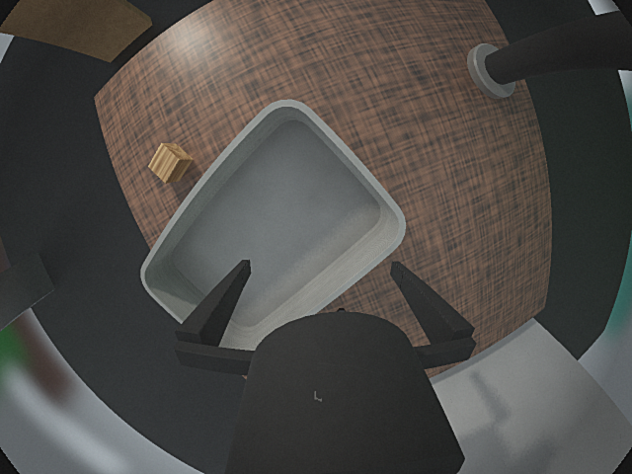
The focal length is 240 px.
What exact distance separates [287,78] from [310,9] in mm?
117

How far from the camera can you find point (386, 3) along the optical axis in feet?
0.67

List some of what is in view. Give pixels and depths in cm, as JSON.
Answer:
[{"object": "bin", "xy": [275, 226], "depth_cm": 30.4}, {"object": "block", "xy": [170, 162], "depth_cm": 24.2}]

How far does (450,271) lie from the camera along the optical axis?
0.33 meters

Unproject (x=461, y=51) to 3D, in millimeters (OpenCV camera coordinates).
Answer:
(215, -273, 224)

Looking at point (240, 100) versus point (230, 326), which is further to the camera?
point (230, 326)

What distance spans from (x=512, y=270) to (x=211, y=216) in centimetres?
51.8

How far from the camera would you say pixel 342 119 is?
10.45 inches

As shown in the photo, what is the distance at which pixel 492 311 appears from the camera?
1.184ft

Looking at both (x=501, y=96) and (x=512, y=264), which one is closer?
(x=501, y=96)

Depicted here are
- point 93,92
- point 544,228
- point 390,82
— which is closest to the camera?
point 390,82

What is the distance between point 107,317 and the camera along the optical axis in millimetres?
1412

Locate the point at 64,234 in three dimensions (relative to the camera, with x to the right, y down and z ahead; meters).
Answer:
(-2.118, -0.021, 1.176)

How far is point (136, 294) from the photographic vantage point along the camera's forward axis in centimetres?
131.9

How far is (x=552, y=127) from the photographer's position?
0.94 metres

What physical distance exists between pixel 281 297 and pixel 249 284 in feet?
0.17

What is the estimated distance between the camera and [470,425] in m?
0.31

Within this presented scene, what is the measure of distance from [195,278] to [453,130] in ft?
1.44
